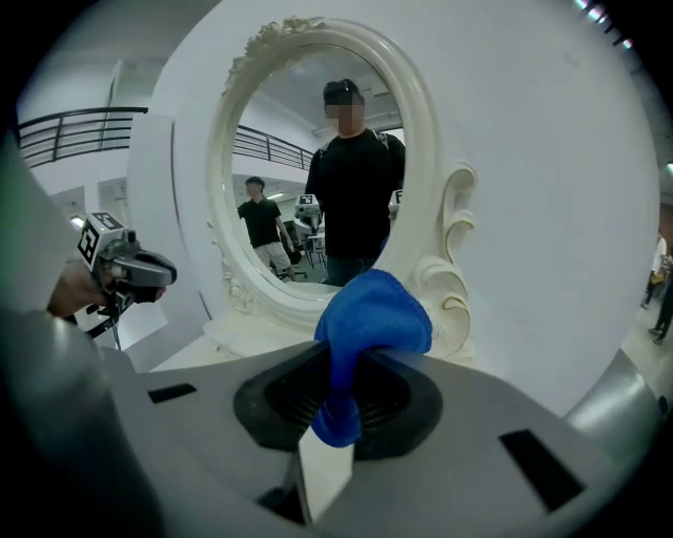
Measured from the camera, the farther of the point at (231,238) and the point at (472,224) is the point at (231,238).
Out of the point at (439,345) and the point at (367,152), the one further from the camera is the point at (367,152).
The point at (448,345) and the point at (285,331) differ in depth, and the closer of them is the point at (448,345).
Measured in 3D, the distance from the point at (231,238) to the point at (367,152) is 0.634 metres.
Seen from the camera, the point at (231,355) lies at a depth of 0.387 metres.
